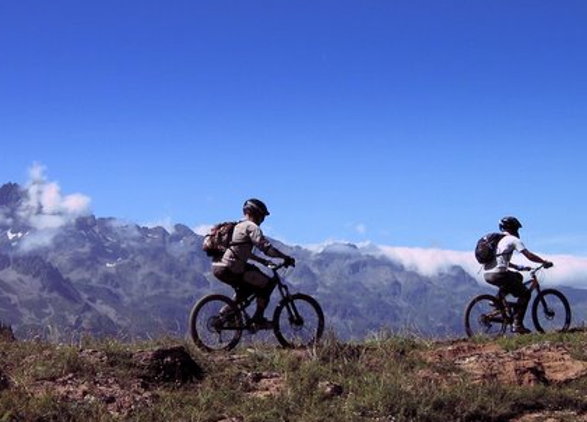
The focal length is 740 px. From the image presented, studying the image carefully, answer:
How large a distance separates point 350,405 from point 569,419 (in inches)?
150

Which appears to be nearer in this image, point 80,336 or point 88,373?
point 88,373

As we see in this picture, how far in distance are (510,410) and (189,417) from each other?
5.23 m

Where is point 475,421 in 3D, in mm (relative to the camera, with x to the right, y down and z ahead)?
(2915, 3367, 11593)

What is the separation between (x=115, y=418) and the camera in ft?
34.3

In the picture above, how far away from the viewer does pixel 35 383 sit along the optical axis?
11280mm

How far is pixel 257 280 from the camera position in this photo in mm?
15210

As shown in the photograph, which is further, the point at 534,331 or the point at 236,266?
the point at 534,331

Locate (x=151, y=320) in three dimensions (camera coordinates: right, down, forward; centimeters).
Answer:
(-327, 255, 1725)

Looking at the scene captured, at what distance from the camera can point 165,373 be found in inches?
476

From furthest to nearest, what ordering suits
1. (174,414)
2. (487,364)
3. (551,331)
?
(551,331) > (487,364) > (174,414)

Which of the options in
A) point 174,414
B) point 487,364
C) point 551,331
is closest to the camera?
point 174,414

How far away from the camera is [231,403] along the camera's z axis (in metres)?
11.3

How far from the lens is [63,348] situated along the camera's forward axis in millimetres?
12629

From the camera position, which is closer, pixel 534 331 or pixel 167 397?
pixel 167 397

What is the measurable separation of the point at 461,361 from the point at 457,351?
0.75 meters

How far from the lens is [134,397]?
1120 centimetres

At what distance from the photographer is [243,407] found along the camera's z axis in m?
11.0

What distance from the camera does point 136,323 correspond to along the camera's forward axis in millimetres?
18627

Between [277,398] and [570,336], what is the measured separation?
295 inches

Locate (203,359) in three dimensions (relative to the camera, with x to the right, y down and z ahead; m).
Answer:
(-1.58, 2.62, 13.02)

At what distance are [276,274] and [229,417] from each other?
4978 millimetres

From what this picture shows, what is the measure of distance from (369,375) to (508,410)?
2339 millimetres
